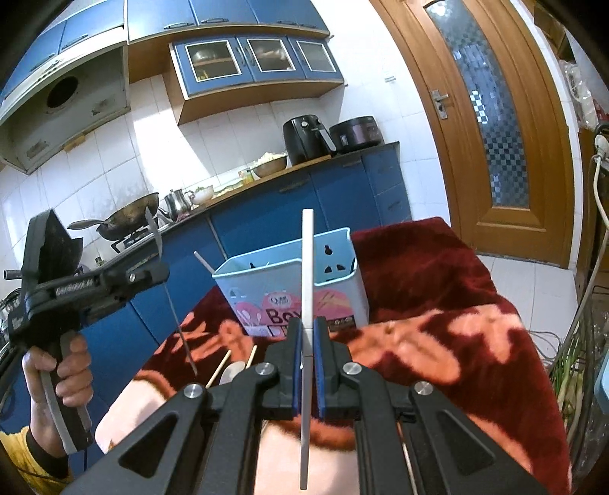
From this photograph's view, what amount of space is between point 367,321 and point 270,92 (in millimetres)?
1392

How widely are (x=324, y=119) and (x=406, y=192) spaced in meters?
0.839

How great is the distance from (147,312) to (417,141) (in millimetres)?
1620

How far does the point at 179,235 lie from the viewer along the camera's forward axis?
2.236 feet

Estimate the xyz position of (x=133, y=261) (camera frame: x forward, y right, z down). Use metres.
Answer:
(0.597, -0.544, -0.009)

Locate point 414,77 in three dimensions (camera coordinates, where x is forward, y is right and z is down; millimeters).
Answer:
(915, 635, -1084)

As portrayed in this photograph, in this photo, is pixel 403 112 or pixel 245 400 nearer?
pixel 245 400

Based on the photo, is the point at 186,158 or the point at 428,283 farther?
the point at 186,158

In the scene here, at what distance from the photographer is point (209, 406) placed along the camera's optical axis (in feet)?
0.206

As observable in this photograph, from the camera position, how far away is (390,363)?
0.207 m

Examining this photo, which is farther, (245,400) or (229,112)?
(229,112)

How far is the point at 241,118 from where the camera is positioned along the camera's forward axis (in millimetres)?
1202

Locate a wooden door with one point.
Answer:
[495, 152]

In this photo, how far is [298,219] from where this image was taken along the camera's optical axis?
37.34 inches

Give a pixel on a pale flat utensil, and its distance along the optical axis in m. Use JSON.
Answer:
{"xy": [307, 267], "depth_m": 0.133}

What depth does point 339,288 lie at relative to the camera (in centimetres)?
25.8

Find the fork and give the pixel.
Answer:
(184,343)

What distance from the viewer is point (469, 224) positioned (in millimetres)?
1179

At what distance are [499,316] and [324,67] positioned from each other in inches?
65.05

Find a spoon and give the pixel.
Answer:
(233, 371)

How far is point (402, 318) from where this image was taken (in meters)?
0.280
